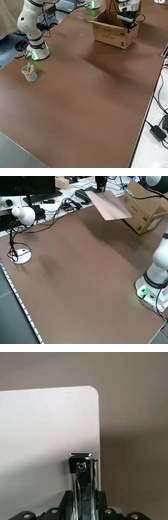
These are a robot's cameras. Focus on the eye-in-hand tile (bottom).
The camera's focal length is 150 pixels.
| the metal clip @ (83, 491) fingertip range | 0.011 meters. |
